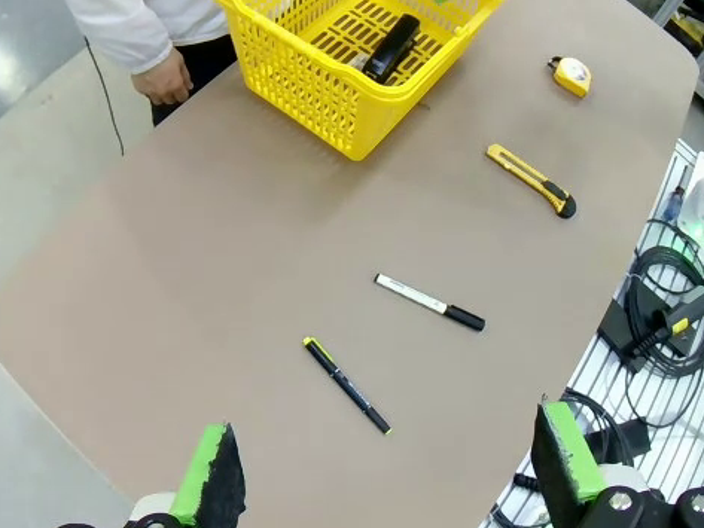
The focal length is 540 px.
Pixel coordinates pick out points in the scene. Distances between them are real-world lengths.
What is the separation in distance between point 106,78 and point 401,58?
1.419 m

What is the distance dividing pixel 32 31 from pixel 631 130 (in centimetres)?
211.9

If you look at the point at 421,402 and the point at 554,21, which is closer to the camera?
the point at 421,402

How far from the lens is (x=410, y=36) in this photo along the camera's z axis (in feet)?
2.242

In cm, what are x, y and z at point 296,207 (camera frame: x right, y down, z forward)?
(-6.5, -6.6, 62.8)

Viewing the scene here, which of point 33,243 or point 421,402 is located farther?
point 33,243

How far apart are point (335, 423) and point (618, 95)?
27.02 inches

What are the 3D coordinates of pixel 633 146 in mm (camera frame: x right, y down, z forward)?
(444, -184, 758)

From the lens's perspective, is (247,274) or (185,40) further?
(185,40)

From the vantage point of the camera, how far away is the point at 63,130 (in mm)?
1623

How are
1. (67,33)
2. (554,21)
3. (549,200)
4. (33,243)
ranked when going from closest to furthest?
(549,200), (554,21), (33,243), (67,33)

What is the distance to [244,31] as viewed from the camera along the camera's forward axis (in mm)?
531

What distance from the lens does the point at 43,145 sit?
1590 millimetres

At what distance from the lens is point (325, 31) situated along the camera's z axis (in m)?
0.729

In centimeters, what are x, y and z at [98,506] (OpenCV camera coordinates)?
(-67.3, 65.0, 123.1)

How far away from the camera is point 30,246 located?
1459mm

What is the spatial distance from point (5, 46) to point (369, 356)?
2041 mm

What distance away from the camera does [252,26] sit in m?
0.511

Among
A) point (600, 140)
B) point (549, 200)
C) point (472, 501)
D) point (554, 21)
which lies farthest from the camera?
point (554, 21)

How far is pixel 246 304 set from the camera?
0.578 m

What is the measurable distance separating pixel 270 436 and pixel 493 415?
246 millimetres

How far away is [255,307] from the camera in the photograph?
22.77 inches

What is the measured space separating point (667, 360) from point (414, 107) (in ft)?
1.897
